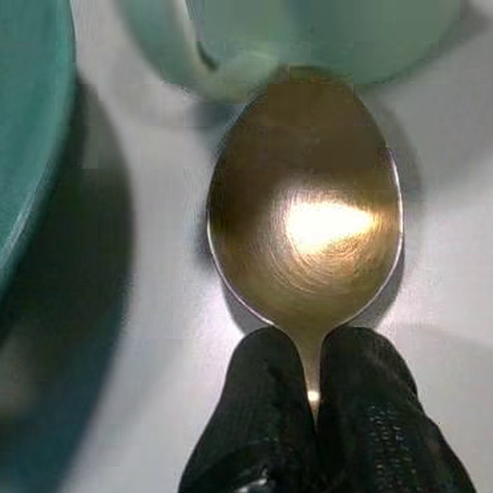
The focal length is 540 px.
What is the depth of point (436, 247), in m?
0.116
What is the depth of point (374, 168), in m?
0.116
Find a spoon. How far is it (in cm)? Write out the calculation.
Pixel: (304, 194)
Opposite edges: (210, 185), (387, 280)
Size in the image = √((387 - 210)² + (280 - 185)²) = 201 px
True size ≈ 4.2 cm
Distance from the camera = focal length × true size / size in the image = 540 × 4.2 / 201 = 11.3 cm
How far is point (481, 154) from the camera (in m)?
0.123
